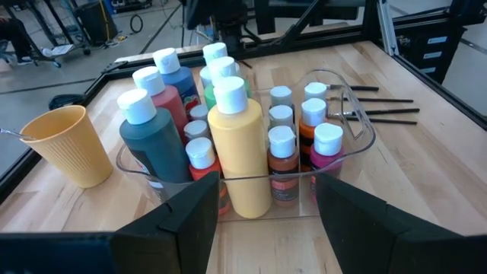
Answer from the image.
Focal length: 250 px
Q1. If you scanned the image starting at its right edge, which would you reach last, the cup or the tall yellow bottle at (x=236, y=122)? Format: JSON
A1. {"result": "the cup"}

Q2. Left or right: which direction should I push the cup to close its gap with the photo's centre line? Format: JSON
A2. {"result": "right"}

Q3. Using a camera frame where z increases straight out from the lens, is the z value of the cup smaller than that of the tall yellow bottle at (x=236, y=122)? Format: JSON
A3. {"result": "no"}

